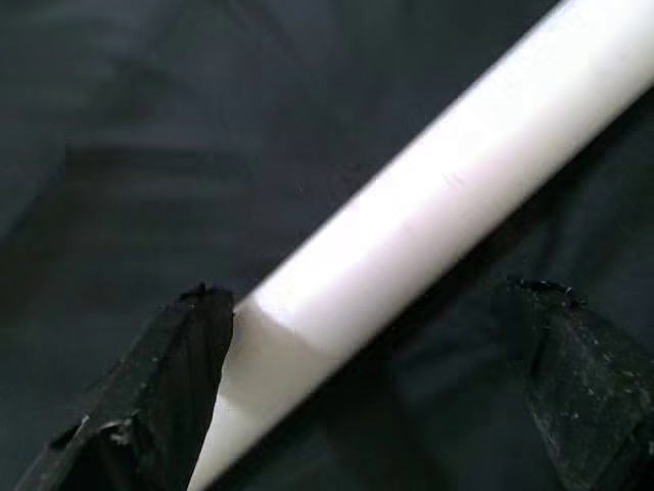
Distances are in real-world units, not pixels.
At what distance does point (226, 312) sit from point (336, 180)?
0.180 ft

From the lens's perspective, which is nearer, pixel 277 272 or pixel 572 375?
pixel 572 375

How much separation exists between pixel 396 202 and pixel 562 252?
54mm

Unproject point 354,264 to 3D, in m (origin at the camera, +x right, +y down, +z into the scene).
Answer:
(0.006, 0.006, 0.099)

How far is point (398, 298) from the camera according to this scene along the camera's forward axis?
0.102 m

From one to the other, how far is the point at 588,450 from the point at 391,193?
64 mm

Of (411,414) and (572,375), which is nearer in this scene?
(572,375)

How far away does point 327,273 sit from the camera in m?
0.100

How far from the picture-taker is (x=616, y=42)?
10.3 centimetres

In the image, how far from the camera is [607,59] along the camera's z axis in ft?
0.337

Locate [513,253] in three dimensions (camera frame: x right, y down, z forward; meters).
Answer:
(0.053, 0.003, 0.119)

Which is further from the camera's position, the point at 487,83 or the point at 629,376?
the point at 487,83

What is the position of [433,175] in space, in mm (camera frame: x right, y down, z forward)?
(26, -16, 101)

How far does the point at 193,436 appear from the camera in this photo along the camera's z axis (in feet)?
0.256

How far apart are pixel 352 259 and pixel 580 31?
8.1 centimetres

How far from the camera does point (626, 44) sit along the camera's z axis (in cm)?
10.4

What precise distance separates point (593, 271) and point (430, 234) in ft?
0.173

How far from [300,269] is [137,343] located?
0.043 metres

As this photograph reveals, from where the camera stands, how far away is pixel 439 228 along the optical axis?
102 mm

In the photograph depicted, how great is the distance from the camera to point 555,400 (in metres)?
0.077

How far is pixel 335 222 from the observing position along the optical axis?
105 mm
